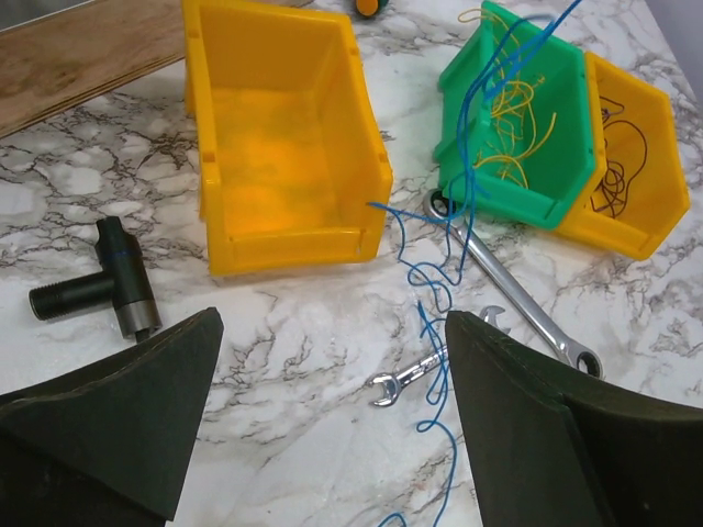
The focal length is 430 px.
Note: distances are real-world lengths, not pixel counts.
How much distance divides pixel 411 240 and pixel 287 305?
0.411 feet

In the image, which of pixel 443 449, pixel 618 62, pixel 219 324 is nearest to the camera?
pixel 219 324

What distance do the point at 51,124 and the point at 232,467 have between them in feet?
0.867

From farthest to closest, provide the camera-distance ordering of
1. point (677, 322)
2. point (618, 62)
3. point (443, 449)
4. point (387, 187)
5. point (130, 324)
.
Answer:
point (618, 62), point (677, 322), point (443, 449), point (387, 187), point (130, 324)

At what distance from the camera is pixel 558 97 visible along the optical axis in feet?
1.393

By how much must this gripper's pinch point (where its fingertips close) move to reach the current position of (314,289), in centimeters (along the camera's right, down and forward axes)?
(-2.4, -0.3, 18.0)

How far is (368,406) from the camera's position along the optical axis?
31.5cm

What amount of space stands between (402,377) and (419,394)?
0.020 metres

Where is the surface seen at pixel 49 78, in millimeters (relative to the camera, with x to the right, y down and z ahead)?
(-210, -131, 293)

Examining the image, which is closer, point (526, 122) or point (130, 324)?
point (130, 324)

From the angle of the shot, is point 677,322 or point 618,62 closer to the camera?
point 677,322

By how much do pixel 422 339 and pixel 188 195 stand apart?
212mm

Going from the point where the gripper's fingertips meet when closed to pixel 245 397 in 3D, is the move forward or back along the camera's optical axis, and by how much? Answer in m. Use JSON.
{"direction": "forward", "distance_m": 0.138}

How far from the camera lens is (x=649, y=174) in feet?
1.460

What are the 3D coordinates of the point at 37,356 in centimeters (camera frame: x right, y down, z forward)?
(-18.8, 5.2, 25.2)

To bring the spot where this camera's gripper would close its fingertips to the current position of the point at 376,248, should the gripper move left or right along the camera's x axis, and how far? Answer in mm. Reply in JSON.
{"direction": "right", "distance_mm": 22}

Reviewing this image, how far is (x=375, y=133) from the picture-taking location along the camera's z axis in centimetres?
29.6

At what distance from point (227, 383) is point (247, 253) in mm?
88

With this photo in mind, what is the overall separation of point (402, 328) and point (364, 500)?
0.127m

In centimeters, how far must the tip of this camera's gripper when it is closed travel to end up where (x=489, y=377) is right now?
5.9

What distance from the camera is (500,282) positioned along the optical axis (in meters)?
0.389

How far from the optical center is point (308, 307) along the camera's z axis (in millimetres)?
322

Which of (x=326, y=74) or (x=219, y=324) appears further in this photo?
(x=326, y=74)

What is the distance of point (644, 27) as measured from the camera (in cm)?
65.3

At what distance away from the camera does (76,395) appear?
0.073 meters

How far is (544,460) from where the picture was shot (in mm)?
76

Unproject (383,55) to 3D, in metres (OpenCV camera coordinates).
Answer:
(0.030, -0.216, 0.433)
